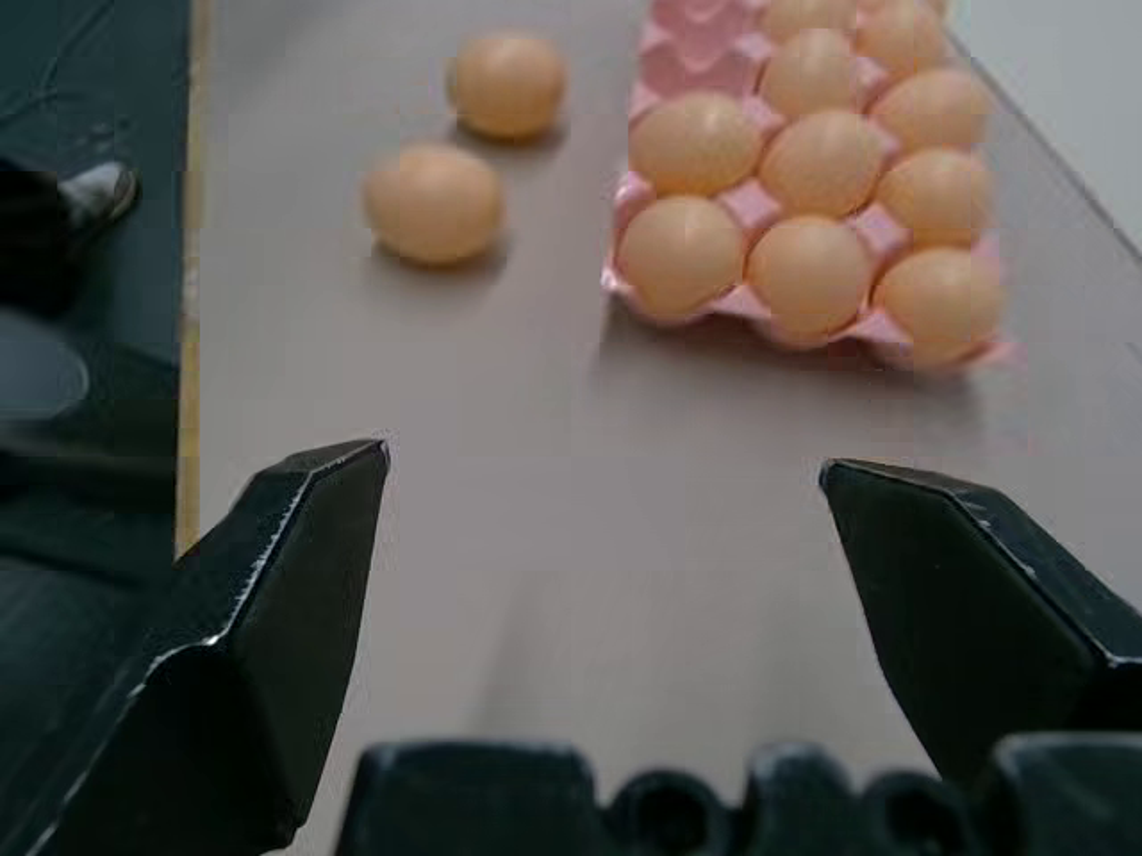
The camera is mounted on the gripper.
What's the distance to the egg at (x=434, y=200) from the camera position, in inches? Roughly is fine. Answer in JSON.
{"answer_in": 9}

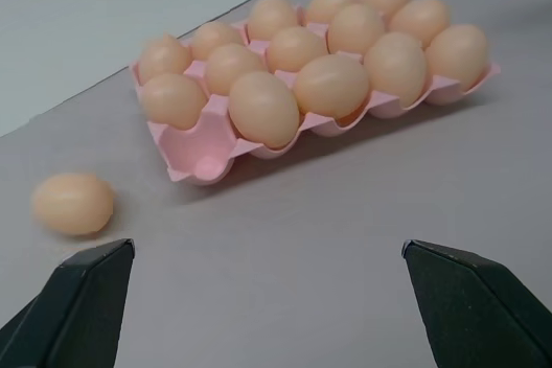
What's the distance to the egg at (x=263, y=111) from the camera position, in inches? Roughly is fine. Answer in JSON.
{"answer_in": 9}

